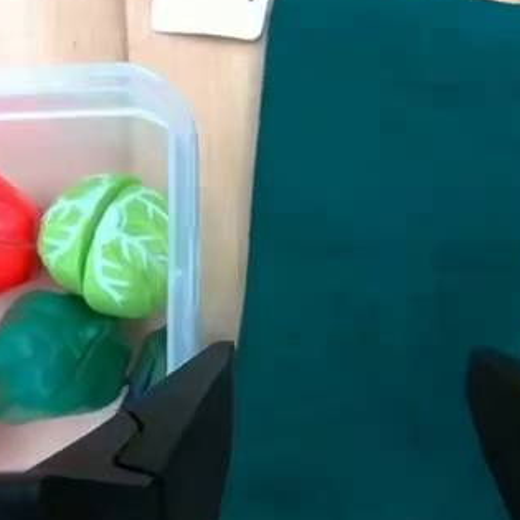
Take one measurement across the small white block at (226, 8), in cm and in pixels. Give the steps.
True span ~ 5.2 cm
Opposite edges: (151, 8), (269, 8)
Span in pixels = 269 - 151 = 118 px
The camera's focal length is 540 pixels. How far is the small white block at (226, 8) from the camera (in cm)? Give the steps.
Distance = focal length * true span / span in pixels = 540 * 5.2 / 118 = 23.8 cm
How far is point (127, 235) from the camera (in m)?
0.179
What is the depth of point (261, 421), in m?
0.207
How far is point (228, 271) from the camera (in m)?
0.219
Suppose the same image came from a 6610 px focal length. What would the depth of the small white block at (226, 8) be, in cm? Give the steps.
Distance = focal length * true span / span in pixels = 6610 * 5.2 / 118 = 291.3 cm
